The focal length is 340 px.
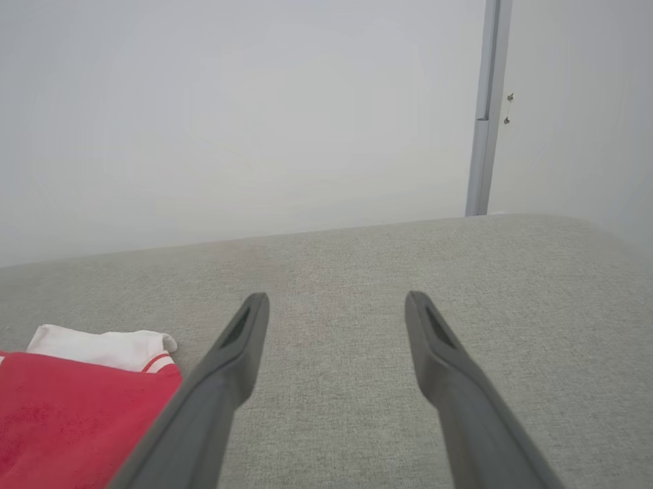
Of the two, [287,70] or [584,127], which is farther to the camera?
[584,127]

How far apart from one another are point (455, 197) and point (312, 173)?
0.268 metres

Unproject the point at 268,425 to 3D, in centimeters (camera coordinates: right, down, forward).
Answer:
(-3.6, 11.4, 21.1)

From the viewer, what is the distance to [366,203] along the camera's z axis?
622 millimetres

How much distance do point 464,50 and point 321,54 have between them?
0.221 meters

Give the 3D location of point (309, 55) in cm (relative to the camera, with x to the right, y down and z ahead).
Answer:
(-2.6, -28.6, 50.6)

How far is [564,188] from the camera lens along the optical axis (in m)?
0.683

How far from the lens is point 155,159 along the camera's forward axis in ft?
1.870

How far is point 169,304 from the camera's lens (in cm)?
32.6

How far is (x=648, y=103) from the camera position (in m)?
0.606

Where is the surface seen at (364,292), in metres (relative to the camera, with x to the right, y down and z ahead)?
(0.036, 0.045, 0.314)

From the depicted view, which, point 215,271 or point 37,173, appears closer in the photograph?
point 215,271

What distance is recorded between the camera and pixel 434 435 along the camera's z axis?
0.646ft

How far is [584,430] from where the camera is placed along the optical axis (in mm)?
189

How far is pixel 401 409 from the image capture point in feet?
0.693

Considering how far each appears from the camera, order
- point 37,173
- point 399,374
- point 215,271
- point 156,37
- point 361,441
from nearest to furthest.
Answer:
1. point 361,441
2. point 399,374
3. point 215,271
4. point 156,37
5. point 37,173

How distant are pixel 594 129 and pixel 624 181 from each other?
15.0cm

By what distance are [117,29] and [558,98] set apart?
0.737 metres

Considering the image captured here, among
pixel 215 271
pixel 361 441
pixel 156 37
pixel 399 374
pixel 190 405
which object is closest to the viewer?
pixel 190 405

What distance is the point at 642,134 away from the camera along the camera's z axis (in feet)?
2.078

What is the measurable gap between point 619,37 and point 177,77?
742 millimetres

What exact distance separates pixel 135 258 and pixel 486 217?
46.6 centimetres

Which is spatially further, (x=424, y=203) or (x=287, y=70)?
(x=424, y=203)
